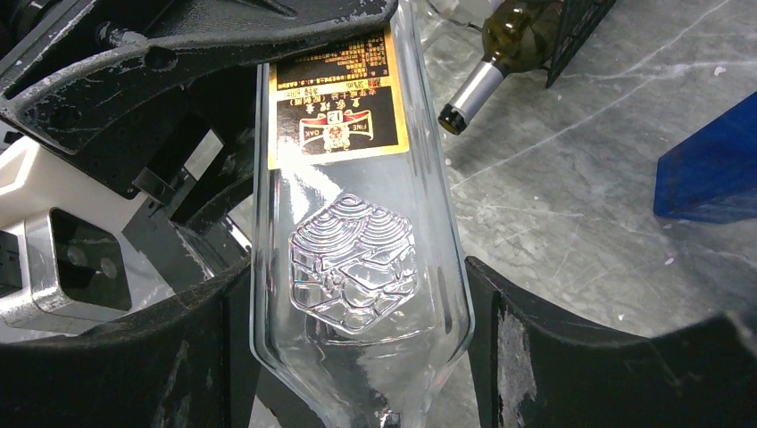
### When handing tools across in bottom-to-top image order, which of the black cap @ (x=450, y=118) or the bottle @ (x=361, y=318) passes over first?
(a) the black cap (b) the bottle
b

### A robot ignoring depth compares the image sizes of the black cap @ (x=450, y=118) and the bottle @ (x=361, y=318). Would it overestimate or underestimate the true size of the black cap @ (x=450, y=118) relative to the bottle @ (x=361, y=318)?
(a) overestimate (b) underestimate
b

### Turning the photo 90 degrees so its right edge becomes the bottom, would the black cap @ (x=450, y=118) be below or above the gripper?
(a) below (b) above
a

